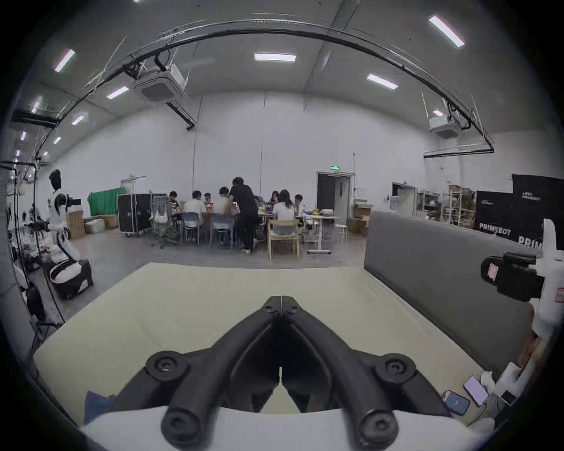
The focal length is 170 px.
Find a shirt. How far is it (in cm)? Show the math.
Position in the image: (241, 193)
Opposite edges: (235, 185), (255, 216)
Apparent size = √((255 - 235)² + (216 - 185)²) = 37 px
True size ≈ 67.0 cm
Distance = focal length · true size / apparent size = 170 · 67.0 / 37 = 307.8 cm
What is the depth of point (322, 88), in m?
4.802
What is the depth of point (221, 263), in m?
2.613
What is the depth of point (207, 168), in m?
5.461
